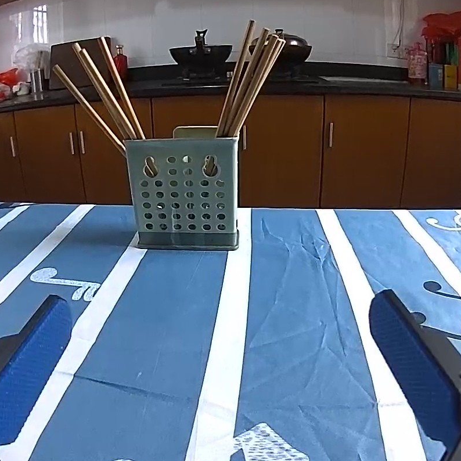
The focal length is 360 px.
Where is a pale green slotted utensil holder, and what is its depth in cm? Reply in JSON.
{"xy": [184, 179], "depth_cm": 41.5}
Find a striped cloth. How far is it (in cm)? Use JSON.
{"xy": [220, 411], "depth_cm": 22.1}
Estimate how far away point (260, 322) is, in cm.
31.5
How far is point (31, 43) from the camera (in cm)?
200.9
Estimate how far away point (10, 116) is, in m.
1.589
